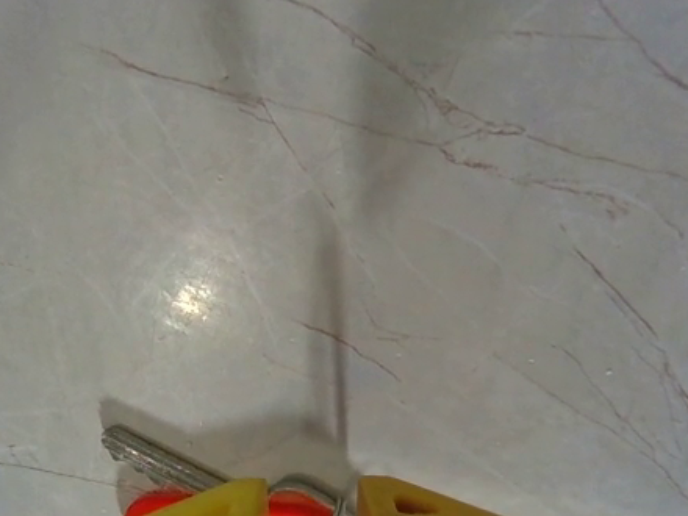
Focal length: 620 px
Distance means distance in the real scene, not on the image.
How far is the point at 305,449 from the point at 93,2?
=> 8.1 cm.
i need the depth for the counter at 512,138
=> 8.7 cm.
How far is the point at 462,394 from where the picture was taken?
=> 10.0 cm.
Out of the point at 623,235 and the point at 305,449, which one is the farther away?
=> The point at 305,449.
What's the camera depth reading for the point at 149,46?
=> 9.1 cm.
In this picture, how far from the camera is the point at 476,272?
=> 9.3 cm.
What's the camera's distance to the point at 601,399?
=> 9.6 cm.
